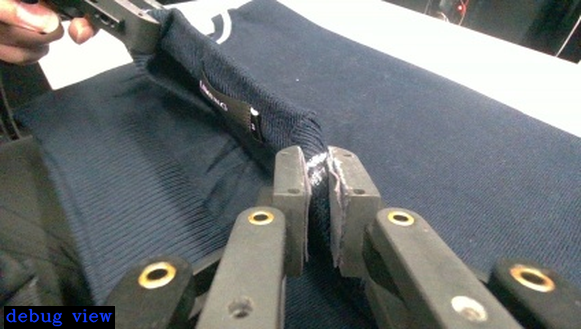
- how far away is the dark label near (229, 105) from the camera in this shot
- About 17.7 centimetres.
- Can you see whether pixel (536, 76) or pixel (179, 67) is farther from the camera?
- Pixel (536, 76).
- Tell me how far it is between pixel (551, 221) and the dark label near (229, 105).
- About 21.0 centimetres.
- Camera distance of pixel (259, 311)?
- About 4.5 centimetres.
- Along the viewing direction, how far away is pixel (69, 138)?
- About 22.0 centimetres.
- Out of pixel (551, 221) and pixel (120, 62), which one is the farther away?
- Pixel (120, 62).
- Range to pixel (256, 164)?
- About 21.0 centimetres.
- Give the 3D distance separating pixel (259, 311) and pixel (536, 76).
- About 44.5 centimetres.
